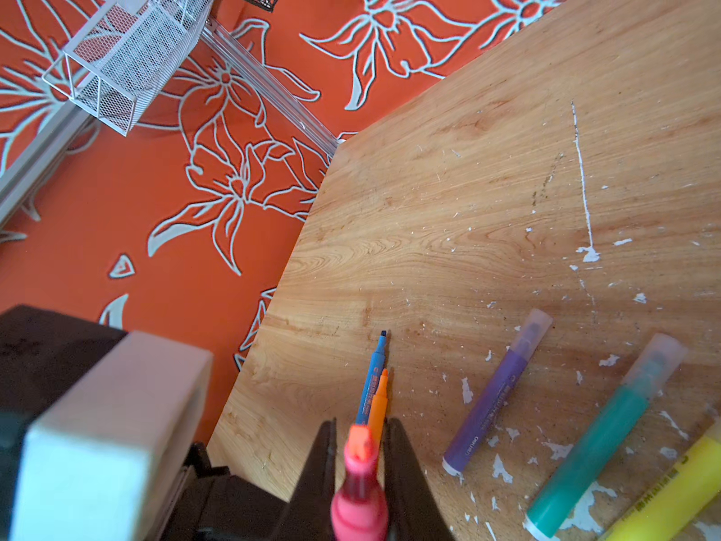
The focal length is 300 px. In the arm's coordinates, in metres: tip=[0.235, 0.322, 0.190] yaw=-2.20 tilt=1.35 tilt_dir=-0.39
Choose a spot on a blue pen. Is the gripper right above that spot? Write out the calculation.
Blue pen: at (371, 374)
Where the gripper would land: (357, 434)
Offset right in the image ≈ -0.142 m (measured parallel to the ground, though from here the point appears right of the landing spot)
Offset up in the image ≈ 0.118 m
Image right, in the arm's axes = (cos(yaw), sin(yaw)) = (cos(-2.20), sin(-2.20)) = (-0.589, -0.808)
Image up, in the arm's axes = (-sin(yaw), cos(yaw)) = (0.808, -0.589)
Move = offset right · image right + offset up · image up = -0.142 · (-0.589, -0.808) + 0.118 · (0.808, -0.589) = (0.179, 0.045) m
Goal = tip + move = (0.235, 0.322) + (0.179, 0.045) = (0.414, 0.367) m
Distance to move = √(0.179² + 0.045²) = 0.185 m
Lined up (within 0.02 m)? 0.185 ≥ 0.02, so no
